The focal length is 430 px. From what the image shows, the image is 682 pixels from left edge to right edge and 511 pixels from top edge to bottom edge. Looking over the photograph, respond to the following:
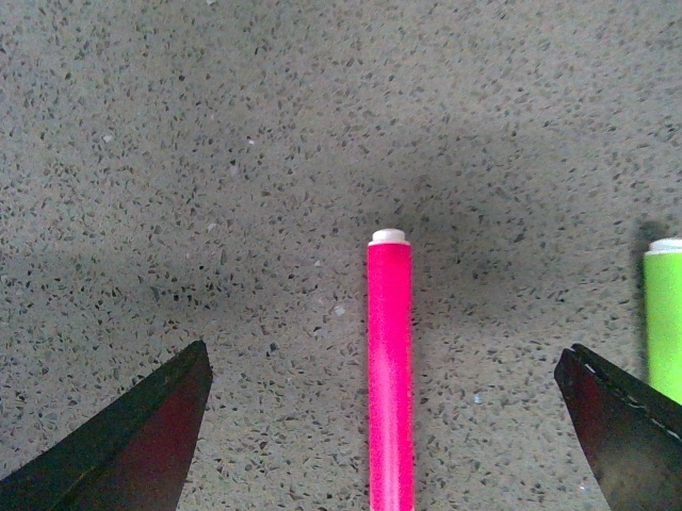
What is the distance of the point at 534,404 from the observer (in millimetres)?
150

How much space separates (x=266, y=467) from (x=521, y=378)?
0.318 feet

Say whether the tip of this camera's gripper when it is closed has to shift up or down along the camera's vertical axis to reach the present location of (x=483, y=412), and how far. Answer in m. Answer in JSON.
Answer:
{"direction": "down", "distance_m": 0.032}

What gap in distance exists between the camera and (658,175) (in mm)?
156

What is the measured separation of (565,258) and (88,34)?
208mm

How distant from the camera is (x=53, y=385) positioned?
0.520ft

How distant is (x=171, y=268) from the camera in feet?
0.53

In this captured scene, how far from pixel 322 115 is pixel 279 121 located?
0.02m

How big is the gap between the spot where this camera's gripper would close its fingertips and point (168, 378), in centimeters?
4.5

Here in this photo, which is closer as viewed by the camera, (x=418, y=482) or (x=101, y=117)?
(x=418, y=482)

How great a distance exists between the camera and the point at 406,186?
0.16 m

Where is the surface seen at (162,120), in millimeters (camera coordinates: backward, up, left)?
(-167, 56, 71)

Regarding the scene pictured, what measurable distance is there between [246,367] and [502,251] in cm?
10.3

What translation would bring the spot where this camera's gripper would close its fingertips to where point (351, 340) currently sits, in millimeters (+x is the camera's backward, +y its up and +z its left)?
(-55, -6, 4)

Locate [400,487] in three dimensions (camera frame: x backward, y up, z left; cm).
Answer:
(-14.0, -7.5, -1.9)

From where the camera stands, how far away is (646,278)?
14.9 cm

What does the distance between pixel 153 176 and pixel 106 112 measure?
3.4 centimetres

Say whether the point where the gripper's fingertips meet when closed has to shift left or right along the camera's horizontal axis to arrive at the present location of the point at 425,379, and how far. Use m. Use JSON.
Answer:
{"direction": "right", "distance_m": 0.023}

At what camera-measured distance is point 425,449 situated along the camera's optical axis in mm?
150

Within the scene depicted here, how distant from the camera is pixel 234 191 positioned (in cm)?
16.3

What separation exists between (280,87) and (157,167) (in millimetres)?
58

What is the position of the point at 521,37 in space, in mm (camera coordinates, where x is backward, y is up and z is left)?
(-164, 87, -71)

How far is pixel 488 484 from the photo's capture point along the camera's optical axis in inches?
5.81
